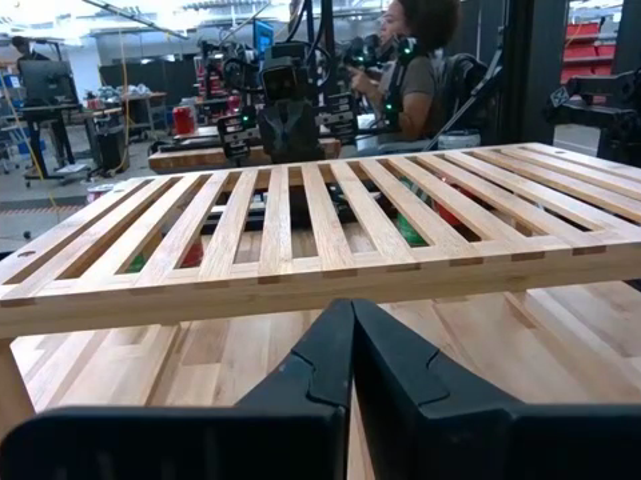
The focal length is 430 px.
How far away does the spot at (566, 395) sit from the point where this was shot (metres)? Tell me briefly.
=> The estimated depth of the spot at (566, 395) from the camera is 0.345 m.
How far away does the spot at (231, 251) sit from the point where this was shot (metres)? Tell me briefly.
=> The estimated depth of the spot at (231, 251) from the camera is 0.213 m.
How far away does the spot at (570, 279) sit from the point where this was shot (metres)? Tell me briefly.
=> The estimated depth of the spot at (570, 279) from the camera is 0.201 m.
